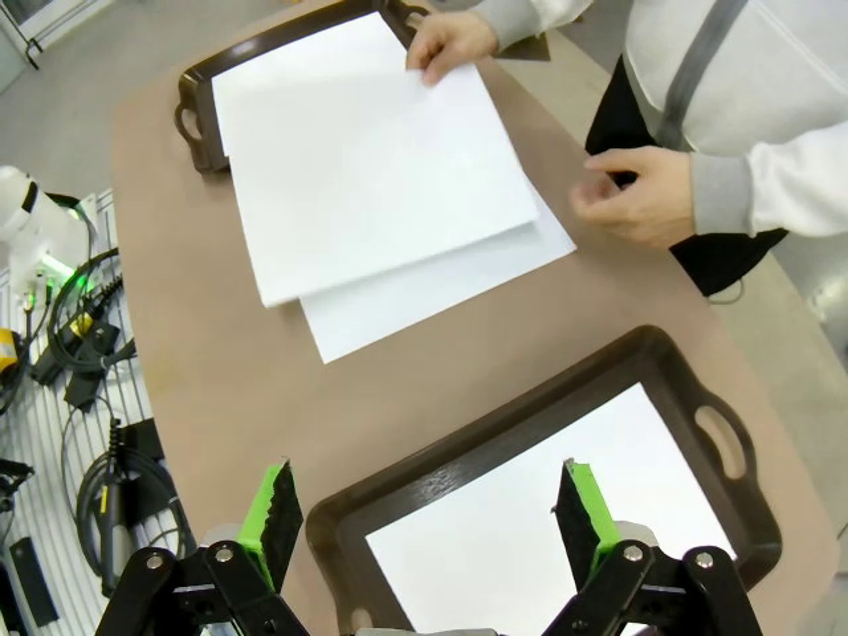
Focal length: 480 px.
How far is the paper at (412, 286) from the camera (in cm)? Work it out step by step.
Physical span ≈ 29.5 cm
Endpoints: (313, 336), (554, 216)
Apparent span = √((554 - 313)² + (336 - 216)²) = 269 px
Depth = focal length · physical span / apparent span = 480 · 29.5 / 269 = 52.6 cm
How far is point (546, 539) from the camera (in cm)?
39.2
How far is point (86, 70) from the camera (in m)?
2.196
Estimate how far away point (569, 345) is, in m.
0.462
